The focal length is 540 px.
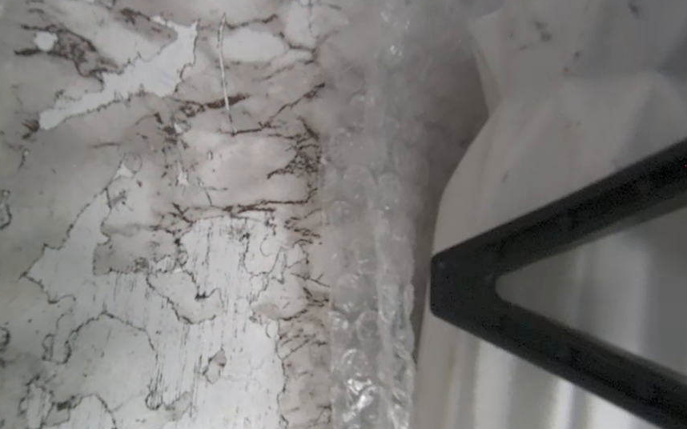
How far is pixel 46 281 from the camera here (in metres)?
0.110

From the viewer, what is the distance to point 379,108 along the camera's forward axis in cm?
17.7

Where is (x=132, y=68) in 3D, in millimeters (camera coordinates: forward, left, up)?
(125, 51, 34)

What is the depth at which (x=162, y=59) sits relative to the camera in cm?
13.0

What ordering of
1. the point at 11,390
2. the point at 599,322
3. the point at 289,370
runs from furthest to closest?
the point at 289,370 → the point at 599,322 → the point at 11,390

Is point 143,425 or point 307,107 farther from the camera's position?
point 307,107

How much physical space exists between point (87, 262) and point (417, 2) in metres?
0.129

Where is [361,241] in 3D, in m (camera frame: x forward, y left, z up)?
(0.173, -0.004, -0.008)

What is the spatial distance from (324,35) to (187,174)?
5.8 centimetres

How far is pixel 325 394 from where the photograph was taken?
0.164m

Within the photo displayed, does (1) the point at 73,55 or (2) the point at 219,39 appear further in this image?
(2) the point at 219,39

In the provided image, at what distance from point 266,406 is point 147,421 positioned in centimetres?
3.6

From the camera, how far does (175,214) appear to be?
5.21 inches

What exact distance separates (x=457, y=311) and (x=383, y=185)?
5.6 cm

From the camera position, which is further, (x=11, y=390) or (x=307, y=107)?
(x=307, y=107)

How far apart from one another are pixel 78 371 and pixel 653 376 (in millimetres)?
113

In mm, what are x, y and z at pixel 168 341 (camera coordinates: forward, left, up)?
(131, 45, -31)

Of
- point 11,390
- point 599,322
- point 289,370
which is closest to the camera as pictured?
point 11,390

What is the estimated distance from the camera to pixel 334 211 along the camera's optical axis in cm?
16.6

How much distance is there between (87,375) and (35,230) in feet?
0.116

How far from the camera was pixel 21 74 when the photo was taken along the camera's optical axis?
4.23 inches

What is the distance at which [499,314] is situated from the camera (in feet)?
0.417

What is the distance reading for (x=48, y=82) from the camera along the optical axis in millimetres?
111
